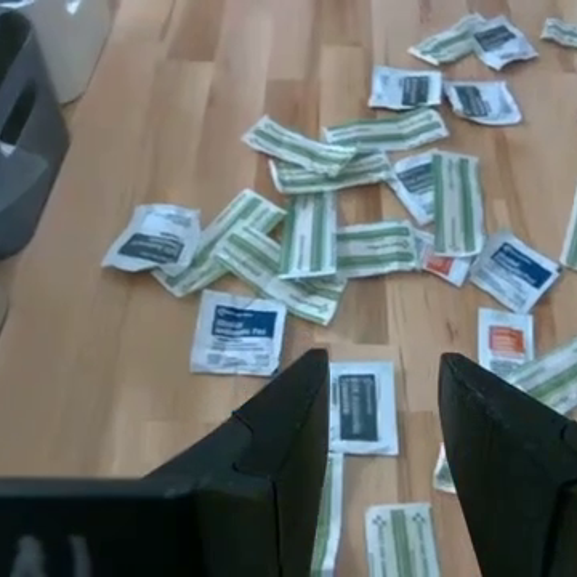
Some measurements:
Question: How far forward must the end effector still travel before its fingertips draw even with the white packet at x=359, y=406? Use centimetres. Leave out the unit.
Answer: 15

